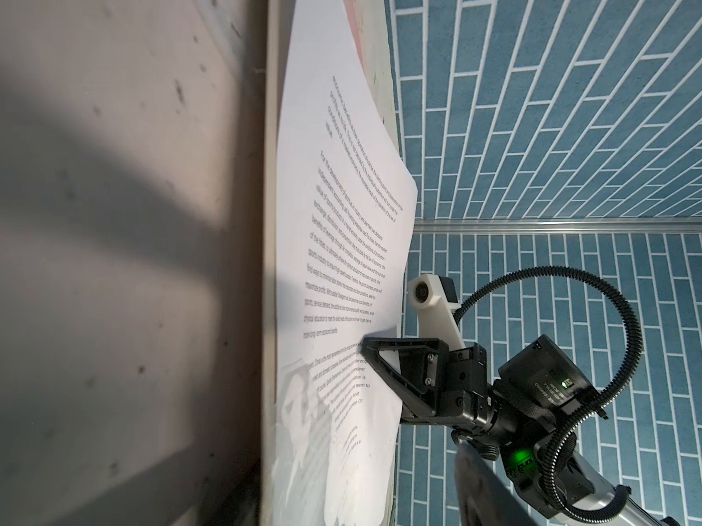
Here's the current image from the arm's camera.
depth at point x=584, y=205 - 770 millimetres
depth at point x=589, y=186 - 685 millimetres
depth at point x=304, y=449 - 123 millimetres
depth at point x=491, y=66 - 450 millimetres
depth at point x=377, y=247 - 223 millimetres
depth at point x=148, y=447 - 60 millimetres
